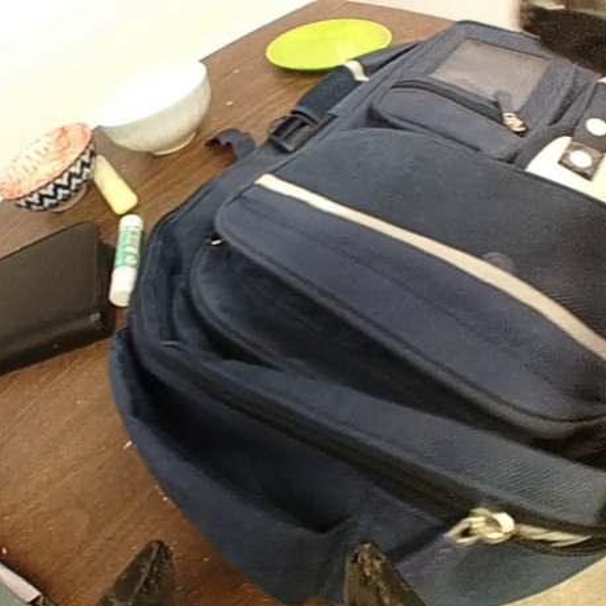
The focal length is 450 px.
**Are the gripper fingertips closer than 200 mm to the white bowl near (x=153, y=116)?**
no

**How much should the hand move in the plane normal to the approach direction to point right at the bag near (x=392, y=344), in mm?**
right by 47 mm, up by 19 mm

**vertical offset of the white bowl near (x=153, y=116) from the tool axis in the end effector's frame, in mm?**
up by 114 mm

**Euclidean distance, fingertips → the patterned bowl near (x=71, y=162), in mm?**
about 390 mm

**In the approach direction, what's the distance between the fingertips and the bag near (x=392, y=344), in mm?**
about 76 mm

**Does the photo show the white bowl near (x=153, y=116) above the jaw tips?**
yes

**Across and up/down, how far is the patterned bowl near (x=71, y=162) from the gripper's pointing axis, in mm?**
left by 175 mm, up by 77 mm

